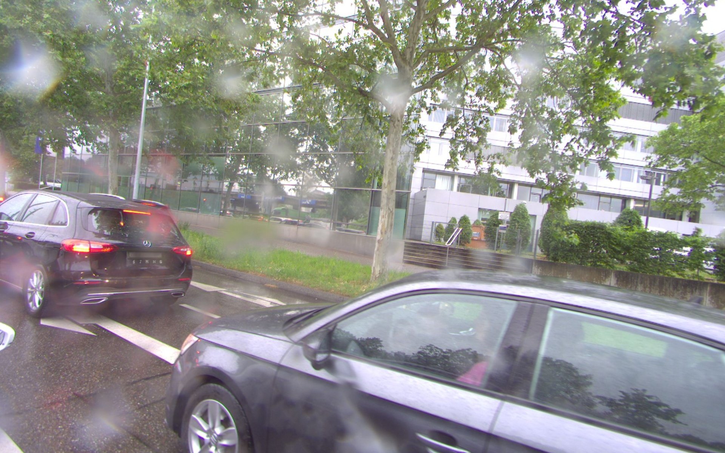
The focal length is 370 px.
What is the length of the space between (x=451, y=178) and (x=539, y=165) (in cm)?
3791

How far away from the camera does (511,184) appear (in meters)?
46.0

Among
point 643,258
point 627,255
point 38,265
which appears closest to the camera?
point 38,265

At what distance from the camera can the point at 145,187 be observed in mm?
32839

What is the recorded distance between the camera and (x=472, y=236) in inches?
1292

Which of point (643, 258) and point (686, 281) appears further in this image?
point (643, 258)

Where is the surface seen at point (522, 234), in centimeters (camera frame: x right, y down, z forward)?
(848, -10, 1992)

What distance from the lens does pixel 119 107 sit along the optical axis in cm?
1621

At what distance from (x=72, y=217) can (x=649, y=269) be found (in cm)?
1757

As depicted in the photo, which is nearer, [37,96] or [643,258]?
[643,258]

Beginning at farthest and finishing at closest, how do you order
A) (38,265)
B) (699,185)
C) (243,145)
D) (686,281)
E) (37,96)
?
(243,145) → (699,185) → (37,96) → (686,281) → (38,265)

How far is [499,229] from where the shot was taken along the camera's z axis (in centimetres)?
2117

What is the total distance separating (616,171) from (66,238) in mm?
10450

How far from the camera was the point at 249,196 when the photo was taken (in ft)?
85.3

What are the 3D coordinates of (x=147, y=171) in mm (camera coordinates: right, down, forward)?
(-19017, -5550, 32771)

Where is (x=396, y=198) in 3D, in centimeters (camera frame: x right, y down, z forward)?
(86, -99, 1000)

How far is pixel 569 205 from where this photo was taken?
8.83 meters

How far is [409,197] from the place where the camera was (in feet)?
63.6

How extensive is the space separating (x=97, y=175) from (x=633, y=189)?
60.2 metres

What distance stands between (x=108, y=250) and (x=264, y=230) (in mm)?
20682

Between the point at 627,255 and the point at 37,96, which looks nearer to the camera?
the point at 627,255

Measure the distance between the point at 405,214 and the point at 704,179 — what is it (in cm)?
2138

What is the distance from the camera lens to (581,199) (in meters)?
9.11
